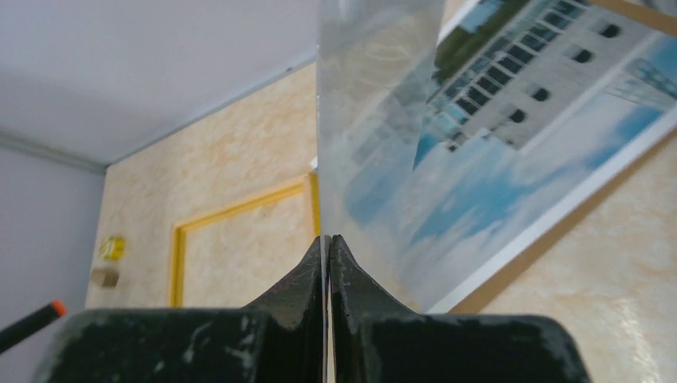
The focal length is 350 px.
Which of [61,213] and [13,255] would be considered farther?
[61,213]

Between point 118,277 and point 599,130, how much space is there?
89.9cm

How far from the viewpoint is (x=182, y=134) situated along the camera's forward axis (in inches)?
30.74

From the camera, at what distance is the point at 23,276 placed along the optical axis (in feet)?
2.495

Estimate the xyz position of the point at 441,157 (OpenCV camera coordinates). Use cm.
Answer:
(13.4, -4.8, 45.2)

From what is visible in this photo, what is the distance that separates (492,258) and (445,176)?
0.115m

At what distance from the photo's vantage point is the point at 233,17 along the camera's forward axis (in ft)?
1.840

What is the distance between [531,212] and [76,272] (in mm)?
999

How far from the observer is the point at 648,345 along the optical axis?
1.012 ft

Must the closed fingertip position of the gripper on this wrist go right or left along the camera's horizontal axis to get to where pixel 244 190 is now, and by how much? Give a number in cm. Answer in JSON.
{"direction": "left", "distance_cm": 16.7}

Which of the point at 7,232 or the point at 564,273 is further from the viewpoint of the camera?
the point at 7,232

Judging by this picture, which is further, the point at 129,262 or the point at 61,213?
the point at 61,213

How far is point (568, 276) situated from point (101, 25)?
74.4 cm

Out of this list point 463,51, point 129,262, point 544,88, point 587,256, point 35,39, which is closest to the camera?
point 587,256

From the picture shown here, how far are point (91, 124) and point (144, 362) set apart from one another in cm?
95.1

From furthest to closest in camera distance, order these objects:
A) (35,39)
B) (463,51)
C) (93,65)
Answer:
(93,65) > (35,39) > (463,51)

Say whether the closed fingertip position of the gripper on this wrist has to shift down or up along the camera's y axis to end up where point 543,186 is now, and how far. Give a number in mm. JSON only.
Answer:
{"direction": "up", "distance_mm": 29}

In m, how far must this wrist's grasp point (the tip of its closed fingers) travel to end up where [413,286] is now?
0.307

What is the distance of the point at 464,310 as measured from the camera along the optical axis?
38.9 cm

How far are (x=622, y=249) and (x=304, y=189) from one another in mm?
394

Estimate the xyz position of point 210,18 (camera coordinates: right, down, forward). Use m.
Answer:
(-0.210, -0.286, 0.559)

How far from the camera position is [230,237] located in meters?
0.614

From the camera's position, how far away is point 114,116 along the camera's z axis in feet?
2.506

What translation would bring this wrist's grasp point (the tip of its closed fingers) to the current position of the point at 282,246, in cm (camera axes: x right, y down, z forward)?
(-8.6, 6.3, 40.1)

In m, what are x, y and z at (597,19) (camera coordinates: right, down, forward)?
(0.304, -0.205, 0.400)

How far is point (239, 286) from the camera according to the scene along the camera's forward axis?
1.879ft

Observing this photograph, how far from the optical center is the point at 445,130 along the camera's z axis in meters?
0.459
